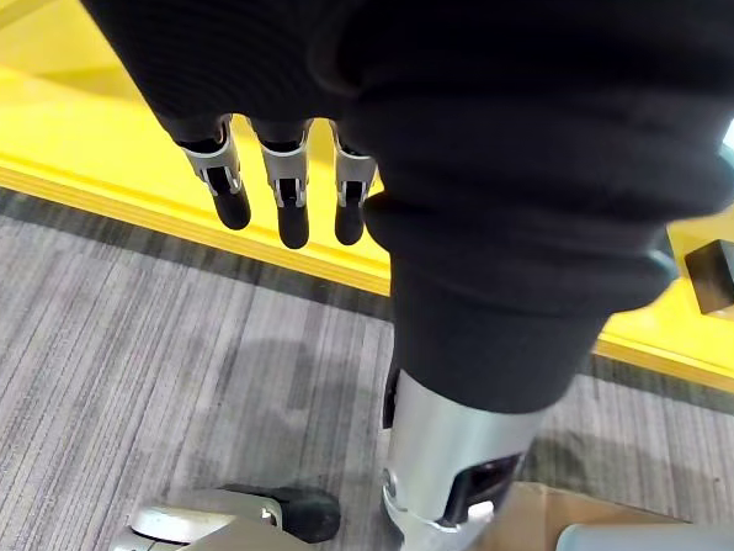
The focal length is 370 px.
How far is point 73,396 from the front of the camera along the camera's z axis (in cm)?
49.8

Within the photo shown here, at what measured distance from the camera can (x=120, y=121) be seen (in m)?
0.438

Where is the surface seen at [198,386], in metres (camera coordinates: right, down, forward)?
(-0.252, 0.164, 0.540)

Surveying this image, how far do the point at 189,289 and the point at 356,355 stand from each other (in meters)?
0.292

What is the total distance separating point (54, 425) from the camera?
1.571 feet

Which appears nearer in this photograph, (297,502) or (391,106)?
(391,106)

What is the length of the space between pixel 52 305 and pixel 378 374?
1.639ft

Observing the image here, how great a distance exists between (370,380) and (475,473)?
0.555m

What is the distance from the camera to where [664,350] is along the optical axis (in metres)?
0.516

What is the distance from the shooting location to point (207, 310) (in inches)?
23.17

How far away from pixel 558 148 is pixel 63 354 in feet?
2.180

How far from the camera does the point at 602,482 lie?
0.636 metres

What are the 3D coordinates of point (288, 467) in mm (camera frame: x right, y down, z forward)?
(-117, 278, 525)

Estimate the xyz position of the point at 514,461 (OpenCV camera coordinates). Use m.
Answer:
(0.028, 0.035, 0.070)

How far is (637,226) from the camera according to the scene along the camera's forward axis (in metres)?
0.050

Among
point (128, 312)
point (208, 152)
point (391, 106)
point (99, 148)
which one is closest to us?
point (391, 106)

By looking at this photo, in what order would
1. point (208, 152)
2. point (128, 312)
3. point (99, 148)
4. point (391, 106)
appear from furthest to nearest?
point (128, 312), point (99, 148), point (208, 152), point (391, 106)

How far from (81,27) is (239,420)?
56.0cm

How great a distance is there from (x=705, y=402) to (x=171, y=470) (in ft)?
3.331

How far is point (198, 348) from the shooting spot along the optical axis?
22.12 inches

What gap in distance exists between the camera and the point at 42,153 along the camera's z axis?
406mm

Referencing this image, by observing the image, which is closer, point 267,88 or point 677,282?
point 267,88

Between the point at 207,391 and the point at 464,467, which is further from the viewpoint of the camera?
the point at 207,391
